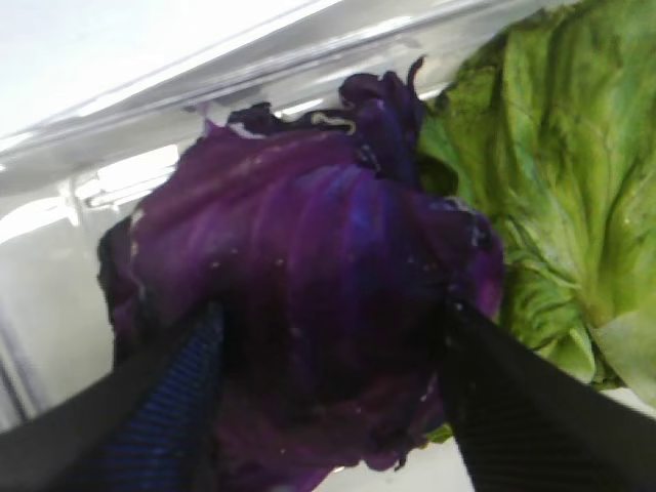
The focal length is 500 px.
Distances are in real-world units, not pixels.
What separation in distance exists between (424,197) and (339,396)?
0.051 meters

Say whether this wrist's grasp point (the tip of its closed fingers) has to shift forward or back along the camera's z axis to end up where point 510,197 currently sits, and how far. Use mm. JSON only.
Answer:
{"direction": "forward", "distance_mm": 26}

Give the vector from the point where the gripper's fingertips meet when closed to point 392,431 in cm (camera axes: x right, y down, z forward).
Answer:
(1.5, 2.6, 0.9)

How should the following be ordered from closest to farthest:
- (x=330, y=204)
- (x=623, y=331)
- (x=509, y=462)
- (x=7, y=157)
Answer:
1. (x=509, y=462)
2. (x=330, y=204)
3. (x=7, y=157)
4. (x=623, y=331)

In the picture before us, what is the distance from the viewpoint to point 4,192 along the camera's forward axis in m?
0.138

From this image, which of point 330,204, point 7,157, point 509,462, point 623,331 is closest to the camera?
point 509,462

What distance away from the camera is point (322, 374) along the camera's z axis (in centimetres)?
11.5

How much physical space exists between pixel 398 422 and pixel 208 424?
0.162 feet

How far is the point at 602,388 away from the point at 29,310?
0.585ft

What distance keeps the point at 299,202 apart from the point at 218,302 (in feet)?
0.097

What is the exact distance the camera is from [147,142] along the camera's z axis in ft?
0.463

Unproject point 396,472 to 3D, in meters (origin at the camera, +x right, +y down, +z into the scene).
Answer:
(0.023, 0.085, 0.173)

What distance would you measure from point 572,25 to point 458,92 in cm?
3.2

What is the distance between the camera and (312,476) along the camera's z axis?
0.157 metres

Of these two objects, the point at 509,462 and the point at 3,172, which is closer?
the point at 509,462

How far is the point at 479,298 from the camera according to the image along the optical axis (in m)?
0.123

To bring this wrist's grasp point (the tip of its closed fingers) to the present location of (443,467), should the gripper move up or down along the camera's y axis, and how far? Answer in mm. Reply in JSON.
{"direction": "down", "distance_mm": 57}

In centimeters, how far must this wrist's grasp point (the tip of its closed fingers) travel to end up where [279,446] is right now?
3.4

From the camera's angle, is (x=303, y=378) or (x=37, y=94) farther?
(x=37, y=94)

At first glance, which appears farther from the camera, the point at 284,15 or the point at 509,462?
the point at 284,15

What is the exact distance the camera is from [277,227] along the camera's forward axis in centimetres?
10.8

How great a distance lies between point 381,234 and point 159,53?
0.082m

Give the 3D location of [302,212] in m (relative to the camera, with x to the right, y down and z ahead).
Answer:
(-0.006, -0.002, 0.108)

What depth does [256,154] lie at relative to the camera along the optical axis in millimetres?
113

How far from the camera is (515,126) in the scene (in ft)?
0.461

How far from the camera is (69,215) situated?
143mm

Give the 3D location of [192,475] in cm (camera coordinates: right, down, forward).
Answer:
(-2.7, 4.9, 9.8)
